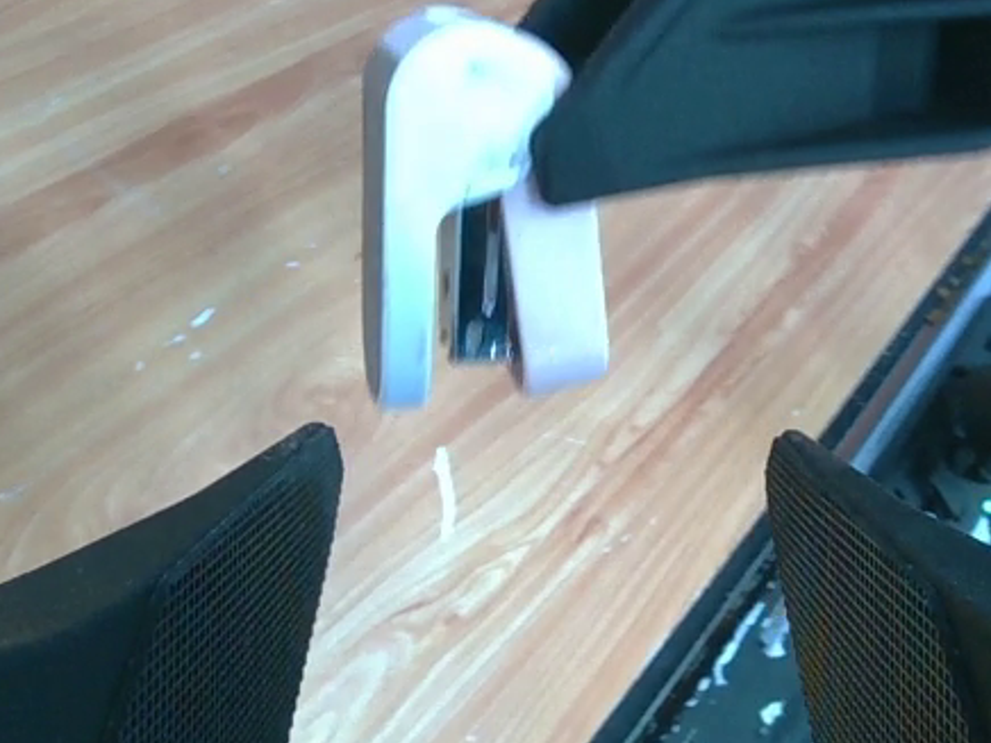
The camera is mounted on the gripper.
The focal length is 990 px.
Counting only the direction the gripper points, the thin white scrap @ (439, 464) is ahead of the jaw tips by 4.3 in.
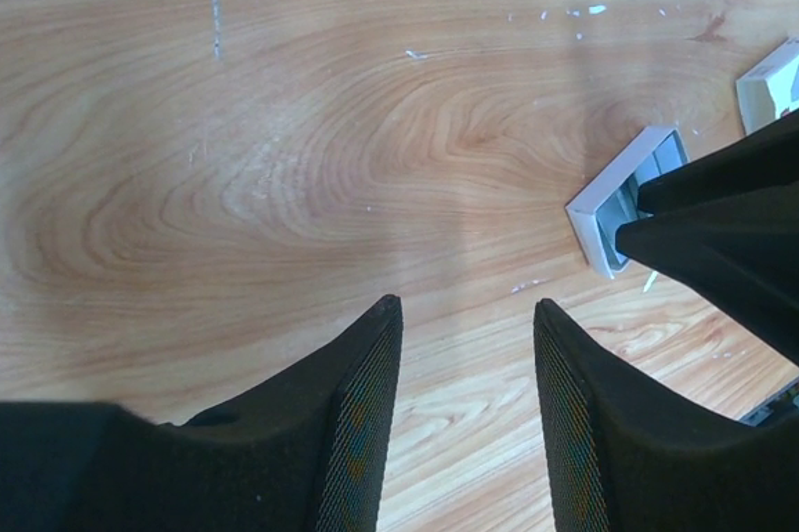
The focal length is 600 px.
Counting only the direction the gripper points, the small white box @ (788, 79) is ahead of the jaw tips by 5.8 in.
